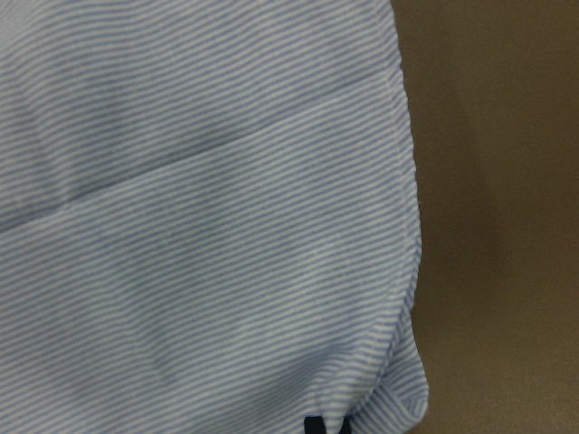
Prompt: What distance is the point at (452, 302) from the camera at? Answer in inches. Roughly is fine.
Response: The depth is 6 in.

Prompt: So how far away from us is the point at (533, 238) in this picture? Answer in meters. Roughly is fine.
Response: I'd say 0.16 m.

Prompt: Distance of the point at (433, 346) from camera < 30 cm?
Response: Yes

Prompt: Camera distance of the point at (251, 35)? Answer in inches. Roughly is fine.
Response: 6 in.

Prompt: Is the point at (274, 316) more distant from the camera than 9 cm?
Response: Yes

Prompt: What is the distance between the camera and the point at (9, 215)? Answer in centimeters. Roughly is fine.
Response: Depth: 15 cm.

